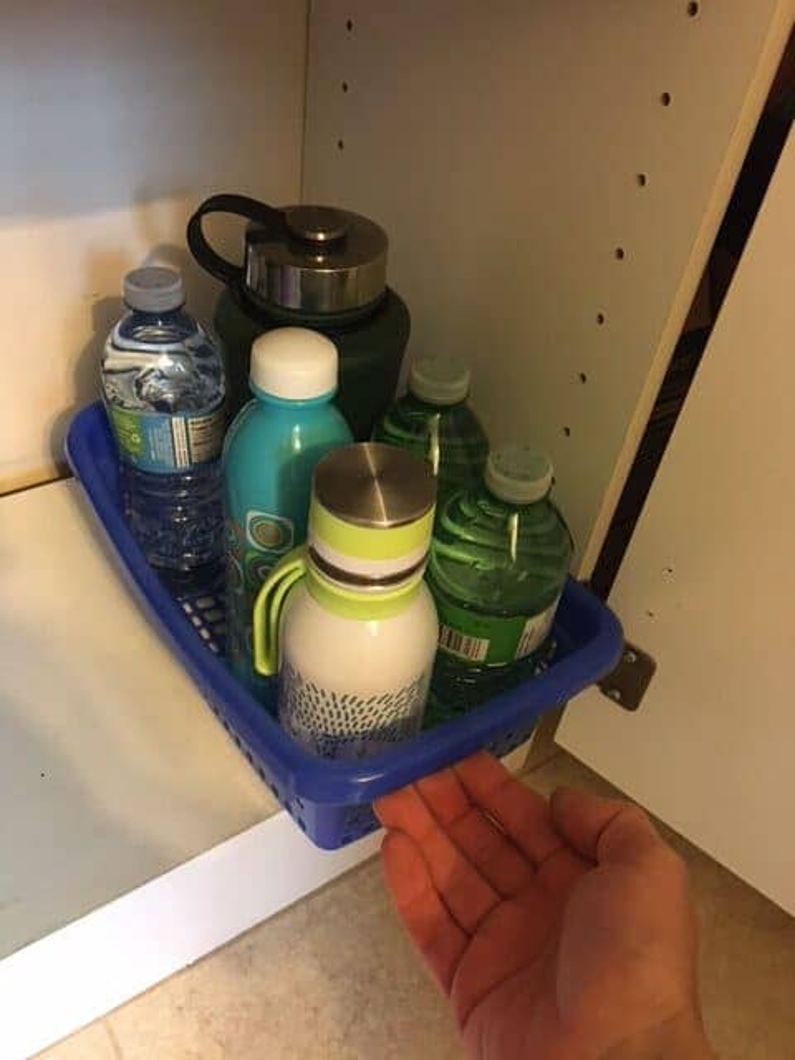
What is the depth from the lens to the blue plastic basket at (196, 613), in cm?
62.8
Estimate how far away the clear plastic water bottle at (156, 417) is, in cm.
68.2
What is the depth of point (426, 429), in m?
0.665
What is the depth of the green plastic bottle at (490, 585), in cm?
64.8
